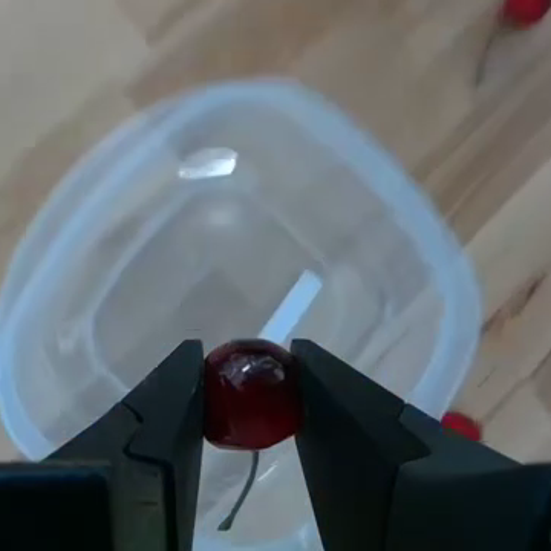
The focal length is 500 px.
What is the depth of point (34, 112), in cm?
19.5
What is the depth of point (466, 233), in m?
0.257
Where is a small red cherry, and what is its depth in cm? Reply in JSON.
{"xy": [250, 394], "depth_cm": 9.2}
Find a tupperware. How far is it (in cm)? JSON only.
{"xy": [48, 291], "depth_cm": 20.5}
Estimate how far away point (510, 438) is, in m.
0.287
